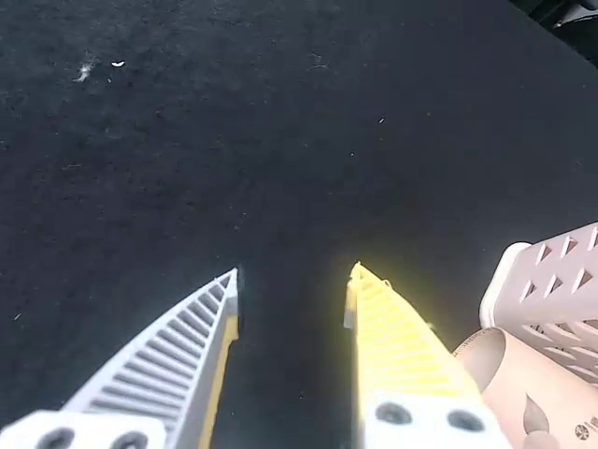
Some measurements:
the basket at (552, 291) depth from viewpoint:
8.0in
camera range to the cup at (523, 394):
6.5in
pixel (447, 151)–pixel (200, 252) distance:
6.5in
estimated depth of pixel (258, 305):
8.2in
pixel (447, 151) depth beyond pixel (242, 157):
1.5in
camera range to pixel (177, 108):
8.9in
sensor-to-pixel (205, 275) distance:
8.1in
pixel (200, 252) depth:
8.2in
